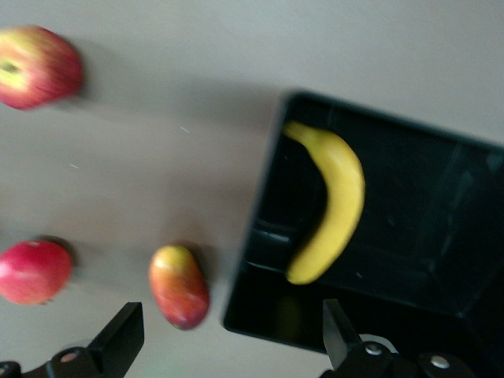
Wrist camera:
(1) If the robot grabbed the apple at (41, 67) when it meant to grab the banana, did it err to the right or left?
Solution: left
(2) If this image were rotated a full 360 degrees, on which side of the apple would the banana be, left or right?
Solution: right
(3) Cutting away the image from the top down, is the banana gone before the apple?
Solution: no
